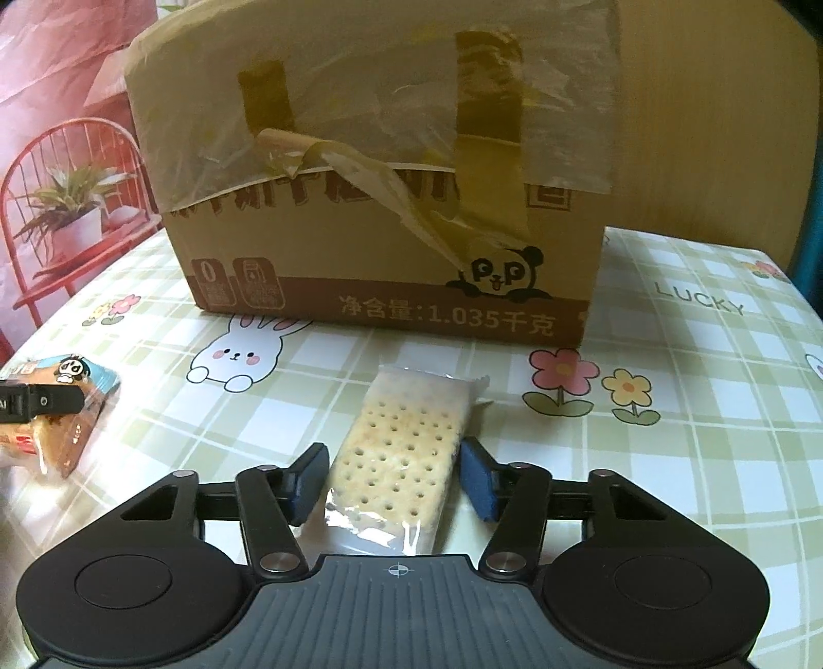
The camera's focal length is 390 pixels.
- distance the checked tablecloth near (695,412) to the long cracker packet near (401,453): 17.1 cm
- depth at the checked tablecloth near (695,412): 16.7 cm
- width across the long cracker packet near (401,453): 4.1 cm
